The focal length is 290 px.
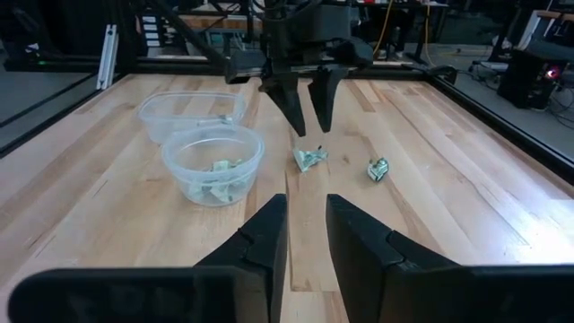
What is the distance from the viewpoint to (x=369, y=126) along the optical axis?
48.2 cm

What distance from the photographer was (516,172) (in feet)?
1.252

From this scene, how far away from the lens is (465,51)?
12.046 ft

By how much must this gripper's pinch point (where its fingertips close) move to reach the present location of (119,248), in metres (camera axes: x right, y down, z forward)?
(-0.156, 0.059, 0.144)

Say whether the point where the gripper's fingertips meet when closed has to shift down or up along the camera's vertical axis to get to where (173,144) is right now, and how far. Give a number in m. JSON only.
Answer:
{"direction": "up", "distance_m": 0.037}

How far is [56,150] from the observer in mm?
387

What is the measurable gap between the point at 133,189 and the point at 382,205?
10.88 inches

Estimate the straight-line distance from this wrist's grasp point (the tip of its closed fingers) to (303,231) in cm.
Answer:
17.8

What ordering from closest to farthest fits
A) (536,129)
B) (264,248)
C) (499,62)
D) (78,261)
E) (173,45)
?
(264,248), (78,261), (173,45), (536,129), (499,62)

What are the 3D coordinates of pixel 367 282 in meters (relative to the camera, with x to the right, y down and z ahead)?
(0.020, 0.030, 0.071)

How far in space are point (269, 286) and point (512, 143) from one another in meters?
0.538

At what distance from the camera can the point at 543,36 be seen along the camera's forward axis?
275.9cm

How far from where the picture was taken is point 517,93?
2687 mm

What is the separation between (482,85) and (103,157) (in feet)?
12.503

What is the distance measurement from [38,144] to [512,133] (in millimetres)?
711

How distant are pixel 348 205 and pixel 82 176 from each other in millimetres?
358

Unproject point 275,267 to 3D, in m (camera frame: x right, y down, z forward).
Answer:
(-0.002, 0.024, 0.065)

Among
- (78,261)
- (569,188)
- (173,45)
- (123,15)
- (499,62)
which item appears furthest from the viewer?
(499,62)

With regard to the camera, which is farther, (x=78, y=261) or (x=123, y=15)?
(x=123, y=15)

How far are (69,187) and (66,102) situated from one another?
0.924ft

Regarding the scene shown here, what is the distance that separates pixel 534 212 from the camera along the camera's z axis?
31.5 cm

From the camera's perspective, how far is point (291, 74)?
0.329m

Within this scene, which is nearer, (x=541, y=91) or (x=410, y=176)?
(x=410, y=176)

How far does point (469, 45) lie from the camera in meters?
3.649

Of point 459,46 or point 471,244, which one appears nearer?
point 471,244

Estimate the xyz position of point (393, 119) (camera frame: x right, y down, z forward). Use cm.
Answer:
(19.1, -7.2, 51.0)

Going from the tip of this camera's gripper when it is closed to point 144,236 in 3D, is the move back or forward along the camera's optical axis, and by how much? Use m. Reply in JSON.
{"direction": "forward", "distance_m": 0.158}
